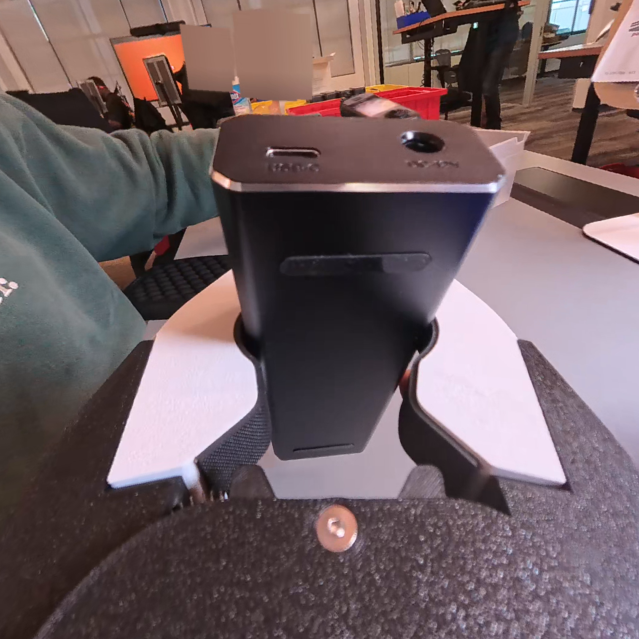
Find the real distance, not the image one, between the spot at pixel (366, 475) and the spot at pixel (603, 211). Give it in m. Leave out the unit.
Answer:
0.493
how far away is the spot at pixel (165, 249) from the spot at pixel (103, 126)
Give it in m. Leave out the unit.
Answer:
0.894
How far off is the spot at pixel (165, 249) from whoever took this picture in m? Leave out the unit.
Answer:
0.661
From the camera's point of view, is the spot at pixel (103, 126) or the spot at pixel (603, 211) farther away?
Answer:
spot at pixel (103, 126)
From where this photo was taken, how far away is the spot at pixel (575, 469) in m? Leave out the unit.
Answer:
0.061
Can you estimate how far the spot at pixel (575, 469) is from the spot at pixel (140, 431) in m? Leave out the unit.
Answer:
0.082
